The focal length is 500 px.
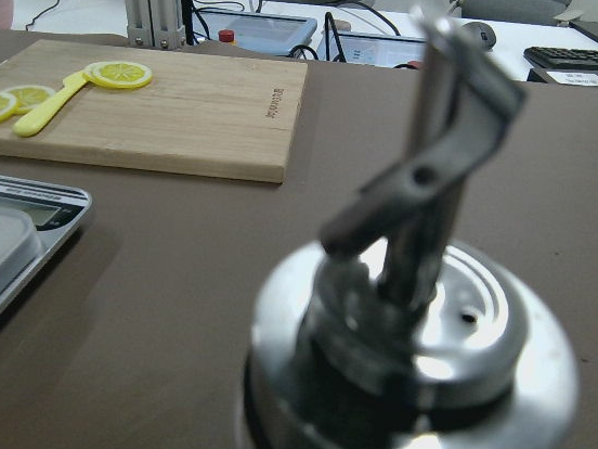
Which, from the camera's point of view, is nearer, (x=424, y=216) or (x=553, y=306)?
(x=424, y=216)

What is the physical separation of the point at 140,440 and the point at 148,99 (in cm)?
34.1

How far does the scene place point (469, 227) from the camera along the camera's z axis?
1.236ft

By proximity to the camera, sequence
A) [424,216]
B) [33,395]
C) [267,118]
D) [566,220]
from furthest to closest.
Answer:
[267,118] > [566,220] > [33,395] > [424,216]

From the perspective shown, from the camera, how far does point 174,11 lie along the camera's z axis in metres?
0.61

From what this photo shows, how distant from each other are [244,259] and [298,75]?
0.29m

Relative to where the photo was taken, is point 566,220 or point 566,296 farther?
point 566,220

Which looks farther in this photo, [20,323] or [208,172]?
[208,172]

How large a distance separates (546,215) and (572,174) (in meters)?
0.08

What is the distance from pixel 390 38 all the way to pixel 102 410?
0.89 metres

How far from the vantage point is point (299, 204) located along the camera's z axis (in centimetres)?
38.7

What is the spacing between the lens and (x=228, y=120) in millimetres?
456

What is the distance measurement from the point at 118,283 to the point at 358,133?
274 mm

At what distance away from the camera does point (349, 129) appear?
0.49 metres

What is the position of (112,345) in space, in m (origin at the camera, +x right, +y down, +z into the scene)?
(-0.101, 0.065, 0.274)

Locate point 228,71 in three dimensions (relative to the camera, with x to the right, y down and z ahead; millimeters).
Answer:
(-79, -170, 551)

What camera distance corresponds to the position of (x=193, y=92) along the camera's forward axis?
1.645 ft

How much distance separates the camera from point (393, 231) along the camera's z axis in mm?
154

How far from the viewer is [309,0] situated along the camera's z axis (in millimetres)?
1374

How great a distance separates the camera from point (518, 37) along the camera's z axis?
3.634ft

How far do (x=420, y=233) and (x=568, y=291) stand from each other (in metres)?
0.23

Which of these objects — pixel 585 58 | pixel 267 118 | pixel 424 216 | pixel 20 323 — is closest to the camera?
pixel 424 216

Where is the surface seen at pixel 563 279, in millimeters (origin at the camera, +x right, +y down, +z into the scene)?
(177, 37, 336)
